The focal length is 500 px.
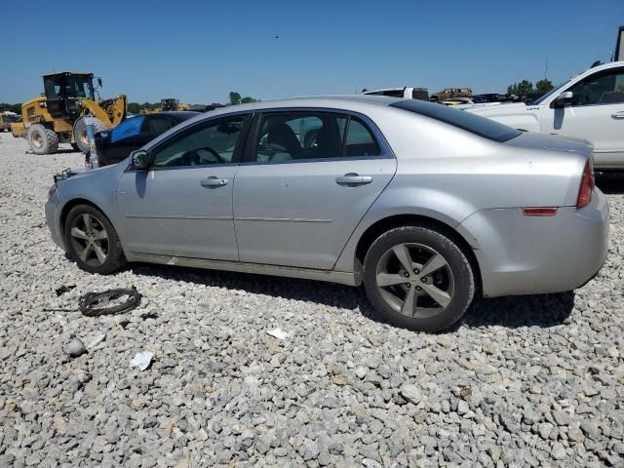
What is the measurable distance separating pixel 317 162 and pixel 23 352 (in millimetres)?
2424

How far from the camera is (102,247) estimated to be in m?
4.83

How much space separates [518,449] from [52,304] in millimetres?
3730

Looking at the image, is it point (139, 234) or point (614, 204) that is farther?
point (614, 204)

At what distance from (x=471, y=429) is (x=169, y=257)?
290cm

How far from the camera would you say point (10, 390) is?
3.06 m

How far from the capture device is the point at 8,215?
7.97 metres

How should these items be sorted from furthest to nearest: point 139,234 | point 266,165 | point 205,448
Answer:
point 139,234 → point 266,165 → point 205,448

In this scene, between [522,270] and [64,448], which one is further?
[522,270]

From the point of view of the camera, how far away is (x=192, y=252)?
424 centimetres

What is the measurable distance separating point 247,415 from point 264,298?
1519mm

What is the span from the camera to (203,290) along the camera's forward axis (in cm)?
441

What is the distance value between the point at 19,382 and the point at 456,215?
2.90m

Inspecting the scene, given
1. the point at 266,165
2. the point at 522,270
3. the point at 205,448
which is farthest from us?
the point at 266,165

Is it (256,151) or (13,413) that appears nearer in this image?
(13,413)

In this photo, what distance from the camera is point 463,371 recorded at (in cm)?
299

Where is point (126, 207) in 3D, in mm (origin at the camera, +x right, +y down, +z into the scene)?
(-1642, -237, 4441)

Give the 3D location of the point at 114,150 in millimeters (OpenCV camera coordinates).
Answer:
(-4025, -1699, 10242)

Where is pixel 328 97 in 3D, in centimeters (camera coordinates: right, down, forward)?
(12, -106, 390)

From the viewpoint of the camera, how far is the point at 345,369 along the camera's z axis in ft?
10.2

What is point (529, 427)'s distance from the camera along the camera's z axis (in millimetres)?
2492

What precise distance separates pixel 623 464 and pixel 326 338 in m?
1.81

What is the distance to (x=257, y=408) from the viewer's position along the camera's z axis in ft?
9.07
